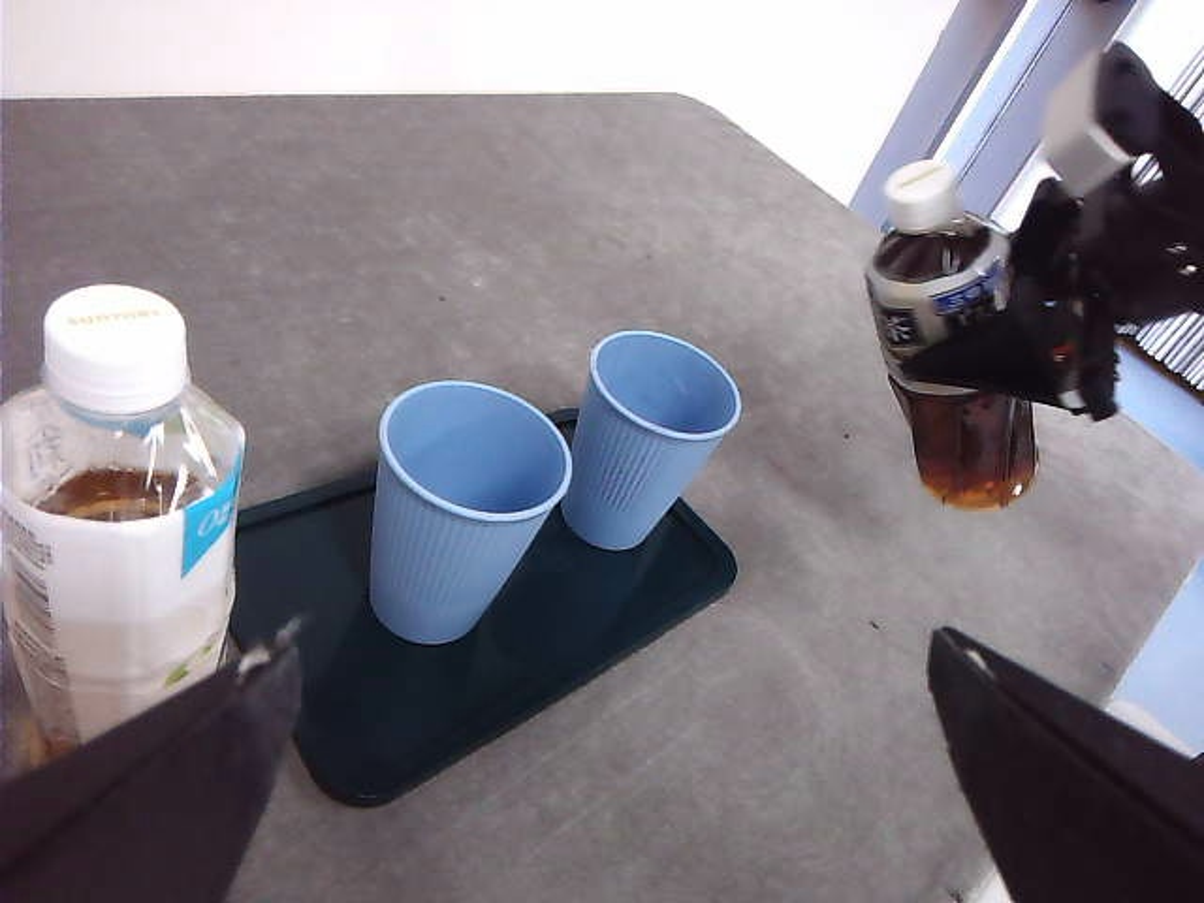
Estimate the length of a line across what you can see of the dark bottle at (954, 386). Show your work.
True span ≈ 19.6 cm
Edge pixels: (923, 162), (972, 509)
Span in pixels = √((972 − 923)² + (509 − 162)²) = 350 px
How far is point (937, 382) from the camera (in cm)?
43.8
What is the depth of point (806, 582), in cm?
53.9
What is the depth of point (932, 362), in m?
0.430
